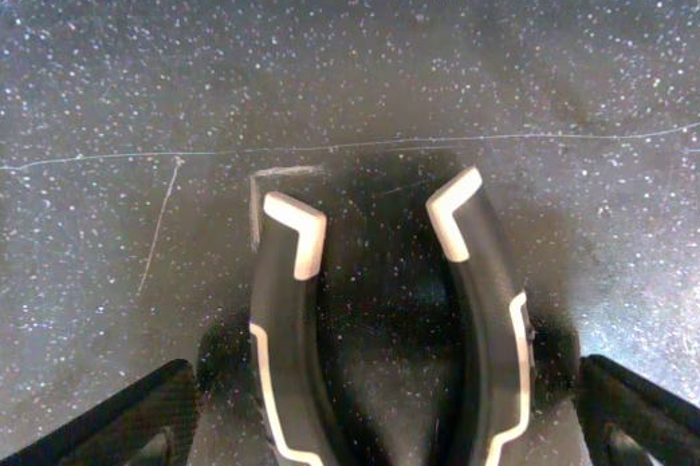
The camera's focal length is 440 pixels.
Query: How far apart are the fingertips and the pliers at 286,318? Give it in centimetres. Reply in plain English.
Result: Measured at the fingertips, my distance to the pliers at 286,318 is 2.8 centimetres.
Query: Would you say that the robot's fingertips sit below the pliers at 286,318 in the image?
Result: Yes.
